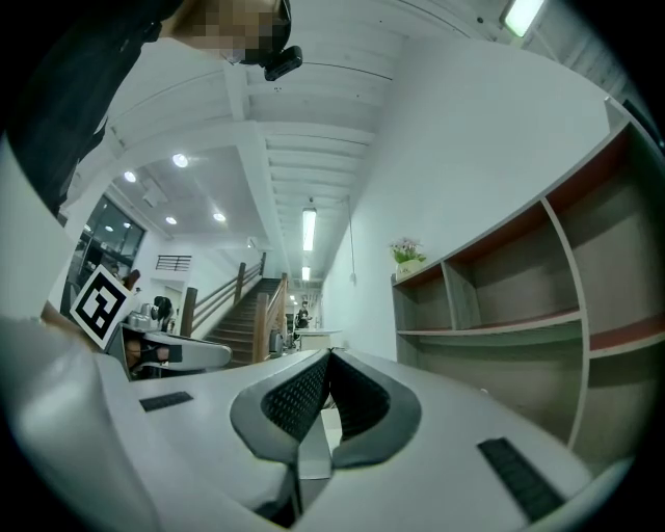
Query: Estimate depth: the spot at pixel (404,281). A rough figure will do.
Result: 63 cm
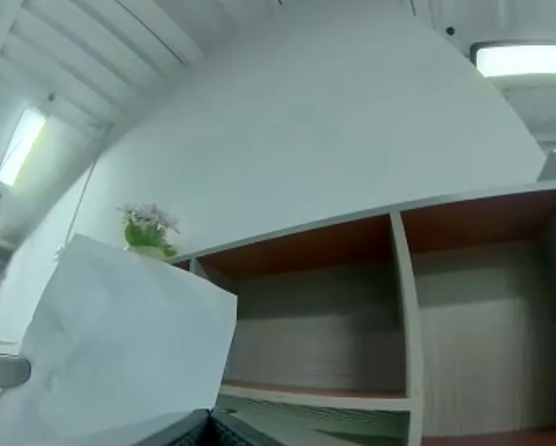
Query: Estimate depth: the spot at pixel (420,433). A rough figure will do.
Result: 17 cm
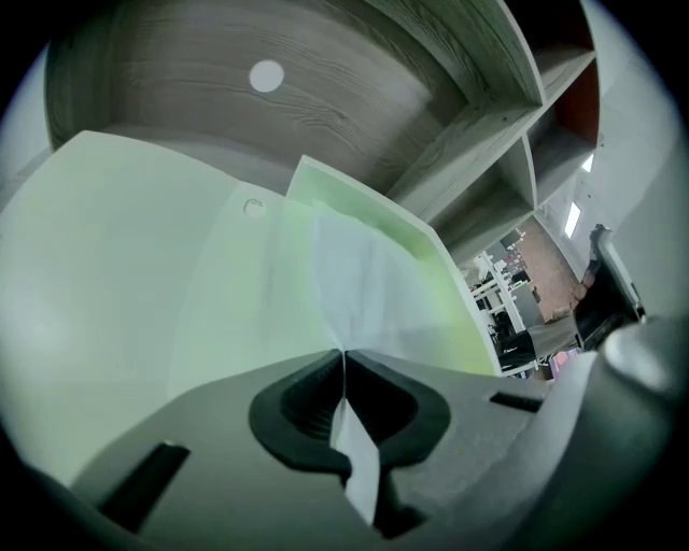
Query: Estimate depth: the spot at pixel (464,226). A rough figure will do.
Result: 40 cm
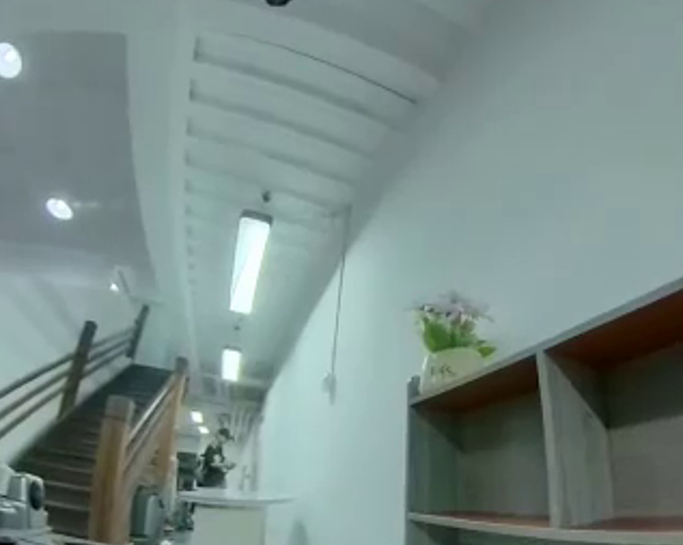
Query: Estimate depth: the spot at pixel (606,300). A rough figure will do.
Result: 39 cm
